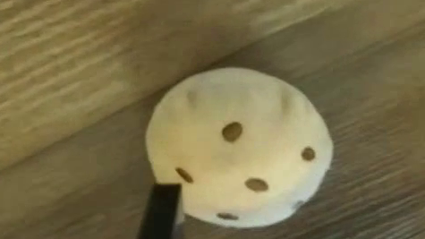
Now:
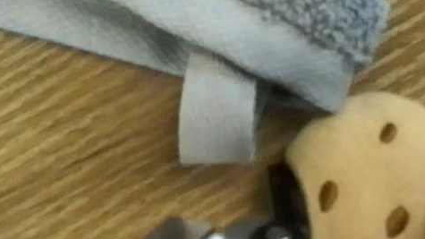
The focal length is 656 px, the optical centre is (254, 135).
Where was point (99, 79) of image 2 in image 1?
out of view
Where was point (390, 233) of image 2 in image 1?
moved
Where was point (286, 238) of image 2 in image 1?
on the gripper
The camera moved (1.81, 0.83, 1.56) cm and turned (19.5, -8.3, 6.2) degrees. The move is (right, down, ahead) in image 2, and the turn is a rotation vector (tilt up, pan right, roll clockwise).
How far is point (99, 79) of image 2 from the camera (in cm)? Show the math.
In image 1: out of view, so can't triangulate
Depth ≈ 17.1 cm
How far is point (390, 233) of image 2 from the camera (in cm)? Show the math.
In image 1: it moved, so can't triangulate
Depth ≈ 14.9 cm
